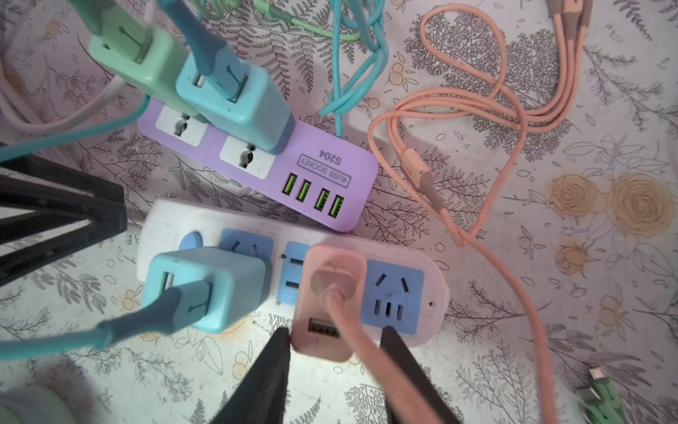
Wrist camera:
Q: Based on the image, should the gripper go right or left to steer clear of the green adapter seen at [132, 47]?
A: right
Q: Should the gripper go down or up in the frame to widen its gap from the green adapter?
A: down
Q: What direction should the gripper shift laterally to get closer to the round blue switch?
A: left
